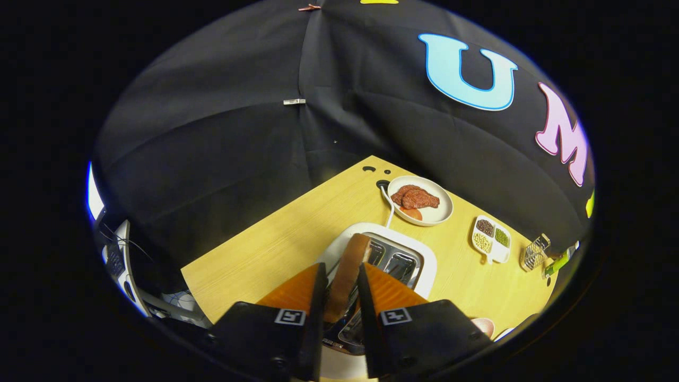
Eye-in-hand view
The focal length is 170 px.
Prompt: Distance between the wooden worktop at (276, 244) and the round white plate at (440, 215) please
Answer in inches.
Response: My estimate is 17.0 in.

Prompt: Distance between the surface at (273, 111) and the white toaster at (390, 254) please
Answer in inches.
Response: My estimate is 25.9 in.

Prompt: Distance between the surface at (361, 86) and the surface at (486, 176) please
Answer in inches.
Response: My estimate is 23.4 in.

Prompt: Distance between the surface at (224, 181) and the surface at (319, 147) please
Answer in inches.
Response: My estimate is 18.0 in.

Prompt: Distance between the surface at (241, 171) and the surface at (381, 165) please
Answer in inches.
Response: My estimate is 21.4 in.

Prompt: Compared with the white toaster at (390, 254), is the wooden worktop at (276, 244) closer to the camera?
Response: No.

